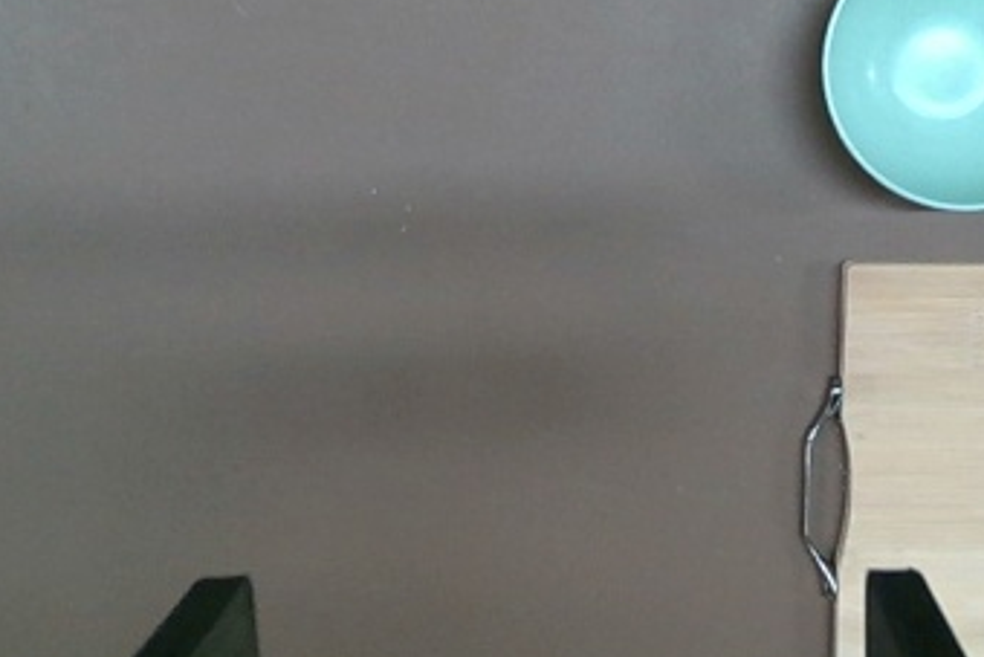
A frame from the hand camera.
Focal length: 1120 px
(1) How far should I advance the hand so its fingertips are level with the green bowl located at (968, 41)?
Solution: It's 393 millimeters.
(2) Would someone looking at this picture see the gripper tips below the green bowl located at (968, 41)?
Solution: Yes.
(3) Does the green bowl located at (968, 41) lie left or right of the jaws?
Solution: Right, judging by the image.
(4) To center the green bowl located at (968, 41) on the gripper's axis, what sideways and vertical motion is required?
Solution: The gripper should go 176 millimeters to the right and 87 millimeters up.
